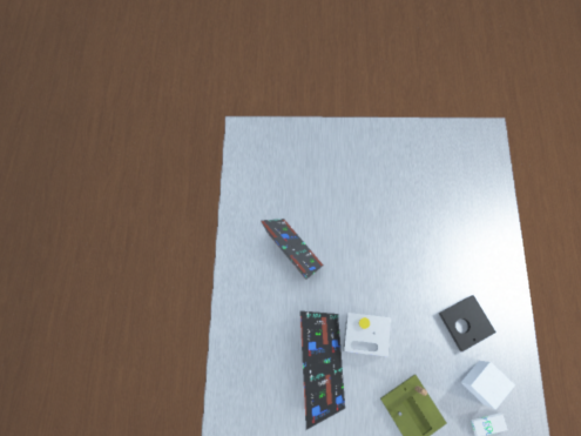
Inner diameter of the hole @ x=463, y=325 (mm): 26
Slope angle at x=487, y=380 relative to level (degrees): 0
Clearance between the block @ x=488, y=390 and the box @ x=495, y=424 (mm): 18
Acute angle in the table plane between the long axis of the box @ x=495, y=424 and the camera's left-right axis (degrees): 10
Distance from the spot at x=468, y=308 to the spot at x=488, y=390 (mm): 137
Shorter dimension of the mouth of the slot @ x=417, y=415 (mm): 19
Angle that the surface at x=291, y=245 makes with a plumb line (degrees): 28
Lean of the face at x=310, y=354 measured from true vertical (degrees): 22
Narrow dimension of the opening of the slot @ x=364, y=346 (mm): 14
